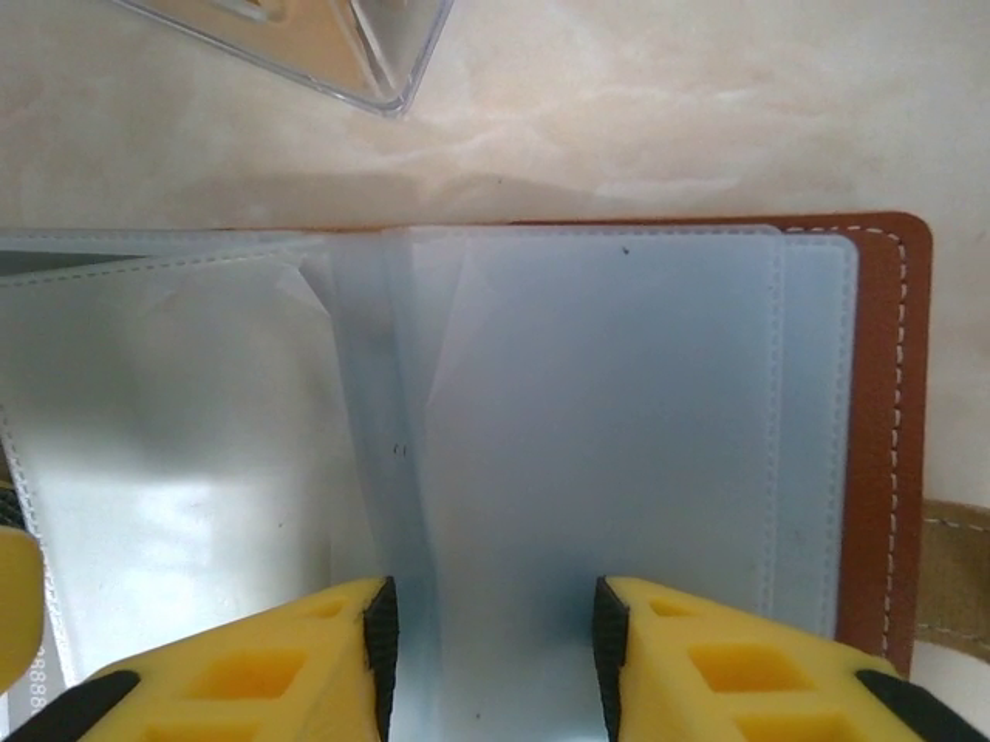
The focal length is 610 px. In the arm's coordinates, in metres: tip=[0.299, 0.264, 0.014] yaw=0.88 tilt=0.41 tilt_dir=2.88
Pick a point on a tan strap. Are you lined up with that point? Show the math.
Tan strap: at (953, 594)
Going straight down, the gripper lands at: (499, 607)
Gap right in the image ≈ 0.065 m
Gap up in the image ≈ 0.004 m
Image right, in the arm's axes = (cos(yaw), sin(yaw)) = (cos(0.88), sin(0.88)) = (0.637, 0.771)
Image up, in the arm's axes = (-sin(yaw), cos(yaw)) = (-0.771, 0.637)
Move = gap right × image right + gap up × image up = 0.065 × (0.637, 0.771) + 0.004 × (-0.771, 0.637) = (0.038, 0.053) m
New position = tip + move = (0.299, 0.264) + (0.038, 0.053) = (0.337, 0.317) m
Length of the move = √(0.038² + 0.053²) = 0.065 m
Lined up (within 0.02 m)? 0.065 ≥ 0.02, so no
